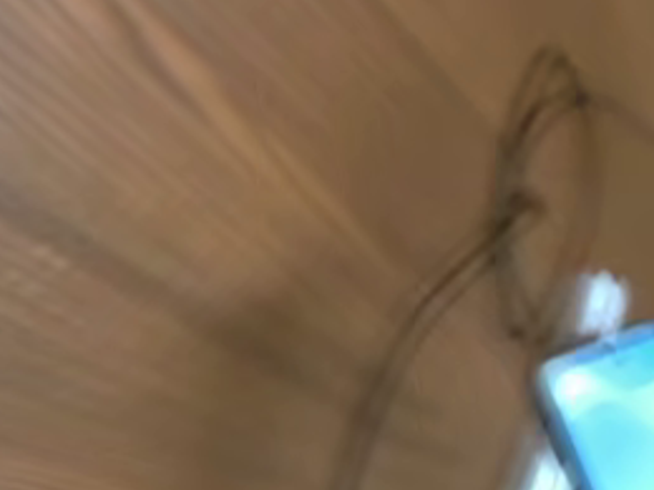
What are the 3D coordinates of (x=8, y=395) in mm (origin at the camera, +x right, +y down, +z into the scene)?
(-94, 45, 251)

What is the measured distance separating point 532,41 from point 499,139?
0.233 ft

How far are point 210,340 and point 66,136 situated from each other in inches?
3.91

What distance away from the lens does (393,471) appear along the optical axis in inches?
18.28

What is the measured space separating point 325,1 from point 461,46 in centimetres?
12.8

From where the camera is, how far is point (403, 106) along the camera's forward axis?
411mm

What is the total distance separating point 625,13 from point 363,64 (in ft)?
1.302

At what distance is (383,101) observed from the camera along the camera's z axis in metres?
0.395

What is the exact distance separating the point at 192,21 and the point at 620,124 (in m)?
0.530

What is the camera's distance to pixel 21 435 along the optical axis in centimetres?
25.6

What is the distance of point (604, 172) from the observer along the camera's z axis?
70.9 cm

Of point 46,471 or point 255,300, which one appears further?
point 255,300

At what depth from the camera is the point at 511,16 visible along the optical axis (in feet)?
1.631

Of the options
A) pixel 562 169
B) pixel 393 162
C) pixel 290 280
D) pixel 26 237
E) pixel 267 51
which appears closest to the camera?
pixel 26 237

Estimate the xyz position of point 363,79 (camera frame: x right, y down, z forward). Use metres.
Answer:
(0.018, -0.074, 0.378)

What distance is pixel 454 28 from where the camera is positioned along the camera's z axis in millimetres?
440

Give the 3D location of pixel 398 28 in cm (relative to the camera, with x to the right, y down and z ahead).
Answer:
(3.5, -10.1, 39.5)

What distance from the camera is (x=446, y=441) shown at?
1.702 ft

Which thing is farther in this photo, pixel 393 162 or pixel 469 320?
pixel 469 320

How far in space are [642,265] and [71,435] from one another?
2.491 ft

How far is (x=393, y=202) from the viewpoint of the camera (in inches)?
16.37

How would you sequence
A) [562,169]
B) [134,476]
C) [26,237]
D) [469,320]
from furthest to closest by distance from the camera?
[562,169]
[469,320]
[134,476]
[26,237]

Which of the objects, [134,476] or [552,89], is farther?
[552,89]
